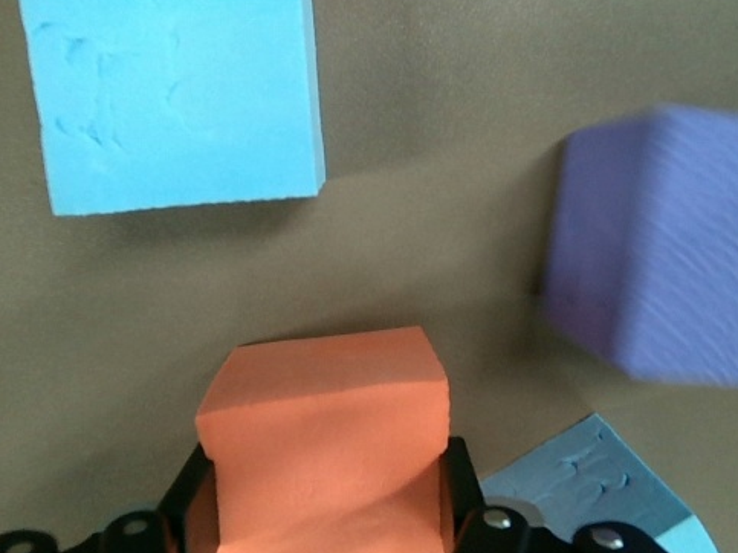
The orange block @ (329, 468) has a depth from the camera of 5.7 in.
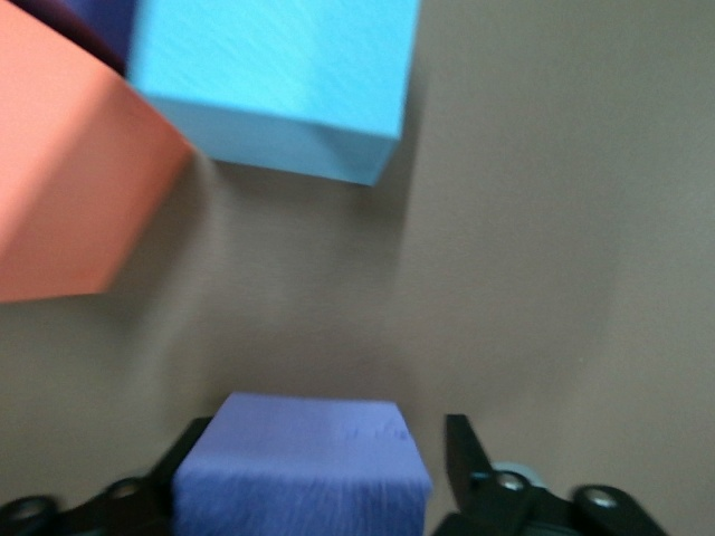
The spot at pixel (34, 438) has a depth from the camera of 5.8 in.
